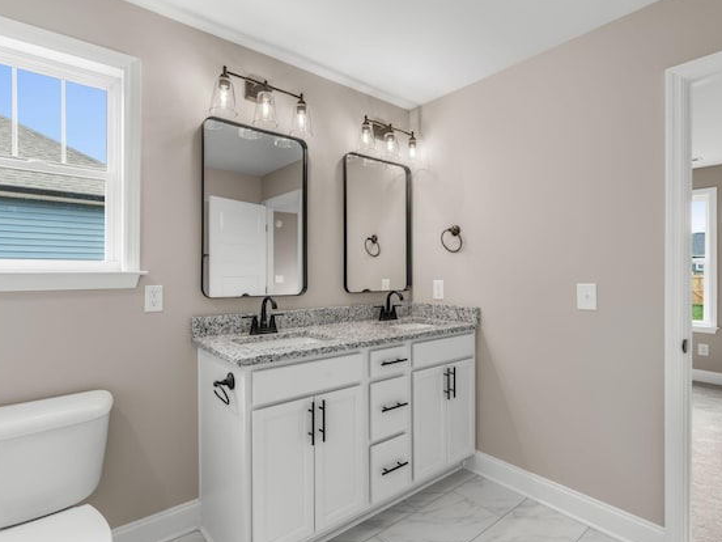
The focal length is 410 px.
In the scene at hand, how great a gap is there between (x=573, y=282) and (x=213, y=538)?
215cm

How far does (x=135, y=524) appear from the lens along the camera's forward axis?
5.92ft

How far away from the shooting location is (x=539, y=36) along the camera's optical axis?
7.20 feet

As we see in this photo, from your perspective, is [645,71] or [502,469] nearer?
[645,71]

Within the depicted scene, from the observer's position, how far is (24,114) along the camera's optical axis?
164cm

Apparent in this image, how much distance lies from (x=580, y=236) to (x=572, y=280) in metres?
0.23

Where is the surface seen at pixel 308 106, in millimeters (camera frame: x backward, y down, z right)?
(-2445, -974, -319)

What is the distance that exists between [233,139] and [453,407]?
193 cm

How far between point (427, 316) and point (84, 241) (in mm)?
2073

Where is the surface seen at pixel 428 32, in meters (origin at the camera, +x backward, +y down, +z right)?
(-2.14, -1.22, 0.34)

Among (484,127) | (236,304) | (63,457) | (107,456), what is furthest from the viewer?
(484,127)

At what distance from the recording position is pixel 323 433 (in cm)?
180

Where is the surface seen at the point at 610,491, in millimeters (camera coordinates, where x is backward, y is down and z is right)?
(-2094, 1078, 1213)

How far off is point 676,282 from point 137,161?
2436 mm

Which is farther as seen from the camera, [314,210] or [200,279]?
[314,210]

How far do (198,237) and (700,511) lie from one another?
9.74ft

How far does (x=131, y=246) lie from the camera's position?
1.79m

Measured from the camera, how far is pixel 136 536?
1.80 metres

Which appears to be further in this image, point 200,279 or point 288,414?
point 200,279

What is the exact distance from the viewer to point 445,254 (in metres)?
2.82

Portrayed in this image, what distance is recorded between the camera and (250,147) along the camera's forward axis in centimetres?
217

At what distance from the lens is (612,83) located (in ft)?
6.85

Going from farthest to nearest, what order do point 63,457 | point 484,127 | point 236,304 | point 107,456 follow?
point 484,127, point 236,304, point 107,456, point 63,457
